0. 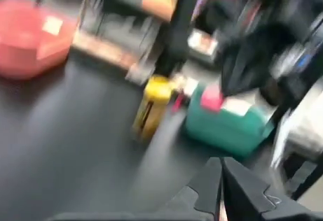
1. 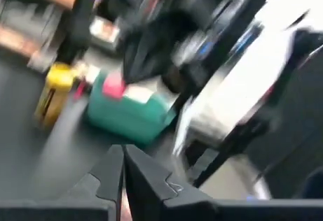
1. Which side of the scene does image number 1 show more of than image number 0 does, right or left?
right
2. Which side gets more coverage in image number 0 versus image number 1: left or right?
left
